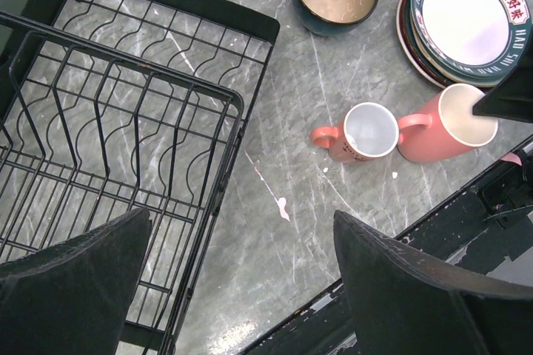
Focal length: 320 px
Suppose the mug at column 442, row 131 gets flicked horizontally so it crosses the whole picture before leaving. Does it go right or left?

left

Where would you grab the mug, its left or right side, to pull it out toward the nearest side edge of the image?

right

